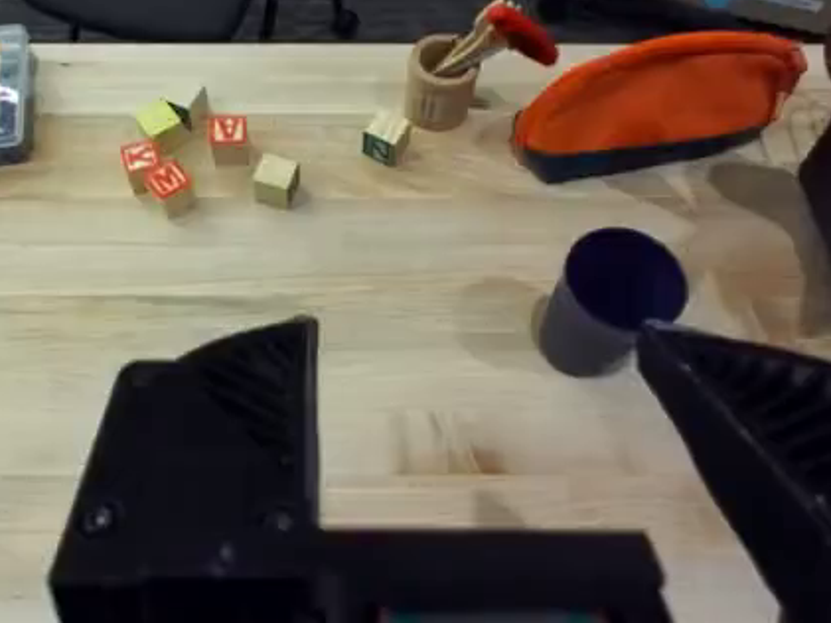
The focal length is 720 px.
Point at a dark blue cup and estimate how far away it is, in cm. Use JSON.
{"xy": [622, 288], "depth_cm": 49.8}
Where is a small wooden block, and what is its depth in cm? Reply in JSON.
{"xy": [275, 178], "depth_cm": 57.6}
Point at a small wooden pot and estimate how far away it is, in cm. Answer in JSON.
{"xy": [437, 97], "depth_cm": 60.2}
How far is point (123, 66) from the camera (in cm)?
67.8
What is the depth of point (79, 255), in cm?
57.7
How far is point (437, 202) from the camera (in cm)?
60.2
